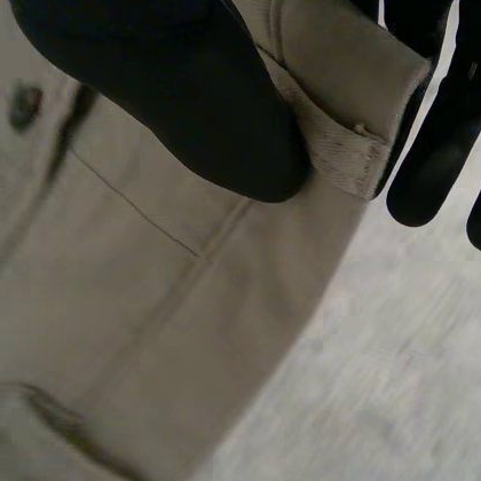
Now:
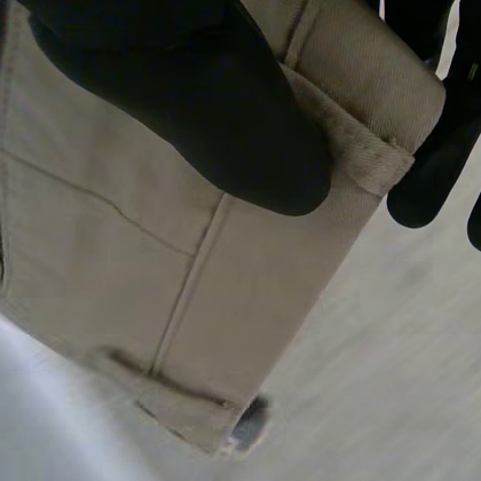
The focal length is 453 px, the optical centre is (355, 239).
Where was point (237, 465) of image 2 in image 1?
out of view
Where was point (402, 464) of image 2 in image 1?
out of view
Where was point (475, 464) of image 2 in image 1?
out of view
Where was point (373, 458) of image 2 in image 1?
out of view
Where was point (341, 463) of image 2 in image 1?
out of view
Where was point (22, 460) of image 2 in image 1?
out of view
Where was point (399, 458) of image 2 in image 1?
out of view
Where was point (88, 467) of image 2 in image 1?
out of view
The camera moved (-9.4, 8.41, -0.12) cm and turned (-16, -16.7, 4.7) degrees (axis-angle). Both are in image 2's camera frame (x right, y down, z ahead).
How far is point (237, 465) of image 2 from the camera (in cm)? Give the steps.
Match in image 1: out of view, so can't triangulate
Depth by eye ≈ 50.6 cm
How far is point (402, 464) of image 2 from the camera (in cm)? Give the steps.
Match in image 1: out of view, so can't triangulate
Depth by eye ≈ 48.8 cm
